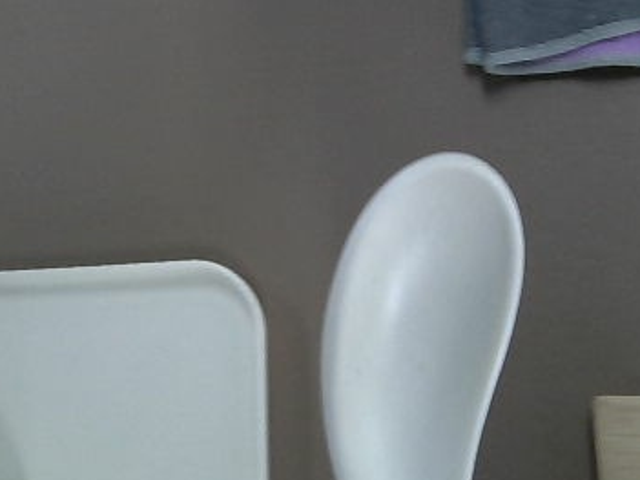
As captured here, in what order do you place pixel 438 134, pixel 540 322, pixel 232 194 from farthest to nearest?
pixel 232 194 > pixel 438 134 > pixel 540 322

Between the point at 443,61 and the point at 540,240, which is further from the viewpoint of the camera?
the point at 443,61

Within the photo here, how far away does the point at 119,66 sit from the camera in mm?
433

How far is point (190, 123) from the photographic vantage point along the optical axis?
41.6 centimetres

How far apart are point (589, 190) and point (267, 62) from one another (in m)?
0.164

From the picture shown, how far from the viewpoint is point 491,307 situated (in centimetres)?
18.1

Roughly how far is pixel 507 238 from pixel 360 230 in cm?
4.3

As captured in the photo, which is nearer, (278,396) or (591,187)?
(591,187)

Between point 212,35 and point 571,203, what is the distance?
0.193 meters

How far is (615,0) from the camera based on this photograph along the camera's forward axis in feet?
1.146

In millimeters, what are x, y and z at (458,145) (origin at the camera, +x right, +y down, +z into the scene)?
(62, -42, 373)

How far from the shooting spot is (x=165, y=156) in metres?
0.418

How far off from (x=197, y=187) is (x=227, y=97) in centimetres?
4.6

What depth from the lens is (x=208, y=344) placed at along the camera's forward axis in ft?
1.298

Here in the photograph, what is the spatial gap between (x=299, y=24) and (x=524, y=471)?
0.745ft

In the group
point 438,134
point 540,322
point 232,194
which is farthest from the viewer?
point 232,194

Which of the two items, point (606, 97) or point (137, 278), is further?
point (137, 278)

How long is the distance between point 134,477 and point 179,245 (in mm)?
110

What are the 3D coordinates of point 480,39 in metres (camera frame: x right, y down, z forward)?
(0.070, -0.088, 0.364)

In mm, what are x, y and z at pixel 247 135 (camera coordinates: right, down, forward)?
(-35, -50, 405)

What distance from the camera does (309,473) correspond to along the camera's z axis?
37.5 centimetres

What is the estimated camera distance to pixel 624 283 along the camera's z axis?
1.127ft

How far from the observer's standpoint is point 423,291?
6.99 inches
